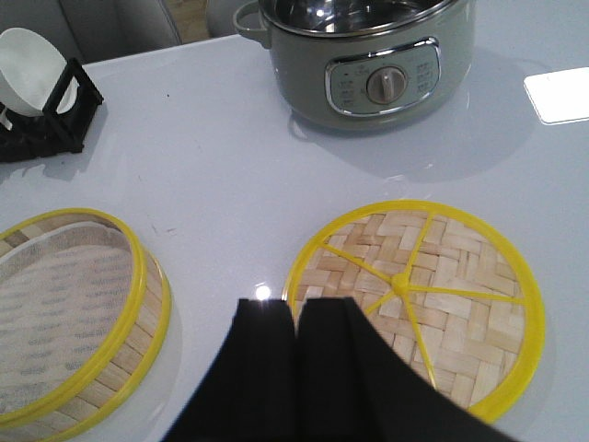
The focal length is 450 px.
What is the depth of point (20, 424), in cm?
36.2
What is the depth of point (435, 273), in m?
0.390
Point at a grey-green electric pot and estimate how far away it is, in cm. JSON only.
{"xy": [359, 63], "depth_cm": 46.1}
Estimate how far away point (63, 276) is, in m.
0.481
